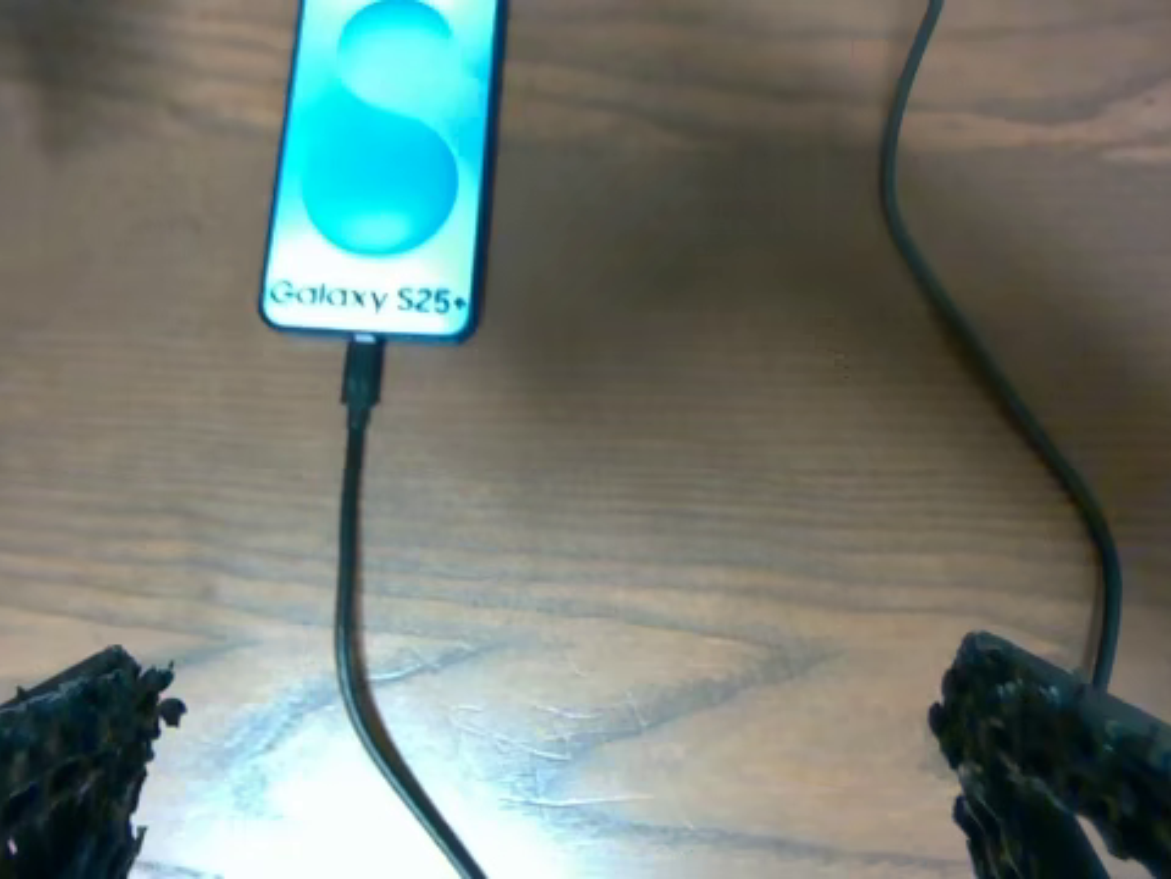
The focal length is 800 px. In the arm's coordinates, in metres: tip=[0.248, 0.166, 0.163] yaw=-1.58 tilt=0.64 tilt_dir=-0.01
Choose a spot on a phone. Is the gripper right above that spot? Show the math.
Phone: pixel (376, 159)
Where the gripper would land: (530, 653)
Gap right in the image ≈ -0.056 m
Gap up in the image ≈ 0.167 m
Image right, in the arm's axes = (cos(yaw), sin(yaw)) = (cos(-1.58), sin(-1.58)) = (-0.009, -1.000)
Image up, in the arm's axes = (-sin(yaw), cos(yaw)) = (1.000, -0.009)
Move = gap right × image right + gap up × image up = -0.056 × (-0.009, -1.000) + 0.167 × (1.000, -0.009) = (0.168, 0.054) m
Target = tip + move = (0.248, 0.166) + (0.168, 0.054) = (0.416, 0.220) m
Length of the move = √(0.168² + 0.054²) = 0.176 m
Lined up (within 0.02 m)? 0.176 ≥ 0.02, so no
